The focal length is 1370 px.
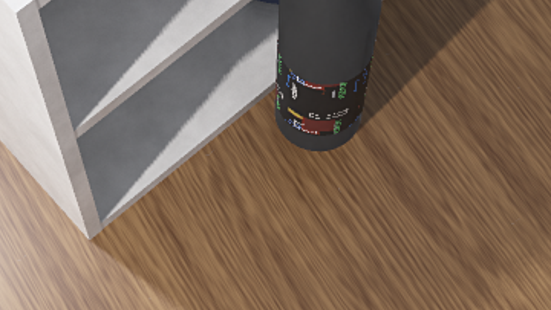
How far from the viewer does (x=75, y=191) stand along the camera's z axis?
1216mm

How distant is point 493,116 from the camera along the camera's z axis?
1.39 metres

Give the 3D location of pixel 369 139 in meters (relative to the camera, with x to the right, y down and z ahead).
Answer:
(0.094, -0.016, 1.382)

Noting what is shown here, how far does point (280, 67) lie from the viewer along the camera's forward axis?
4.134 ft

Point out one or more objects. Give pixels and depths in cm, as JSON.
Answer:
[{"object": "bottle", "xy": [325, 48], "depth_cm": 116.6}]

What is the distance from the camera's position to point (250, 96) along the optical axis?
138.0 cm

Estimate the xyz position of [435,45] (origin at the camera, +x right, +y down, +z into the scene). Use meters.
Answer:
(0.164, -0.114, 1.424)

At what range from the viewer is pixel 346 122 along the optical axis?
52.29 inches

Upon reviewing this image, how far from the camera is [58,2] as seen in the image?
1.16 metres

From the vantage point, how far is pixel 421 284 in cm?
132.4

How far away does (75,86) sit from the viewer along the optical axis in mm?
1133
